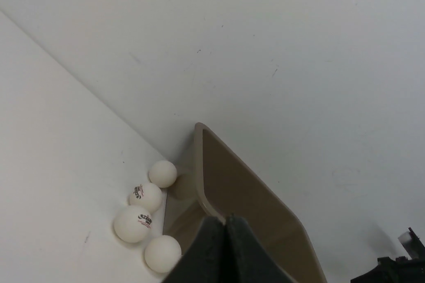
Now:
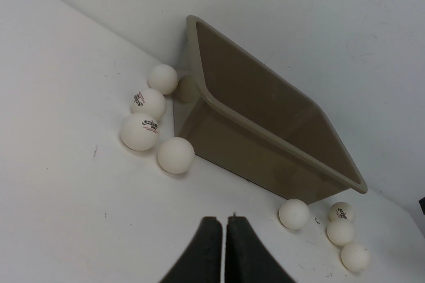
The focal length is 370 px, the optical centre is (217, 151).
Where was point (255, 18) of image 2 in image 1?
[255, 134]
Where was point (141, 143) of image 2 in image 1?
[131, 236]
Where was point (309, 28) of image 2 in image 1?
[302, 152]
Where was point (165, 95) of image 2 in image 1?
[162, 189]
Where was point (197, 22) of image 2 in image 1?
[204, 129]
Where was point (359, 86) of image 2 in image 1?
[341, 211]
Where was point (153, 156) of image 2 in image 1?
[140, 250]
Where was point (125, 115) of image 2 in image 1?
[122, 206]
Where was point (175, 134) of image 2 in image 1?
[164, 230]
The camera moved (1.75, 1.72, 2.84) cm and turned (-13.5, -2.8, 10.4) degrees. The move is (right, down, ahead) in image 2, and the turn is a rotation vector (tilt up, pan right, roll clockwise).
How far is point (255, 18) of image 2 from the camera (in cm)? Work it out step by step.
Match in image 1: (255, 134)
Lens distortion: small
With the camera's turn undone = (255, 134) rotated by (13.5, 2.8, -10.4) degrees = (263, 35)
Parallax in y = 35 − 18 = 17 px
Pixels from centre = 35 − 151 = -116 px
Depth = (focal length × move down − pixels from centre × move ahead) / parallax = (370 × 1.72 − (-116) × 2.84) / 17 = (636.4 − (-329.44)) / 17 = 965.84 / 17 = 56.8 cm
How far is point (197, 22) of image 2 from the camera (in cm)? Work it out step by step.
Match in image 1: (204, 129)
Lens distortion: small
With the camera's turn undone = (204, 129) rotated by (13.5, 2.8, -10.4) degrees = (210, 40)
Parallax in y = 40 − 22 = 18 px
Pixels from centre = 40 − 151 = -111 px
Depth = (focal length × move down − pixels from centre × move ahead) / parallax = (370 × 1.72 − (-111) × 2.84) / 18 = (636.4 − (-315.24)) / 18 = 951.64 / 18 = 52.9 cm
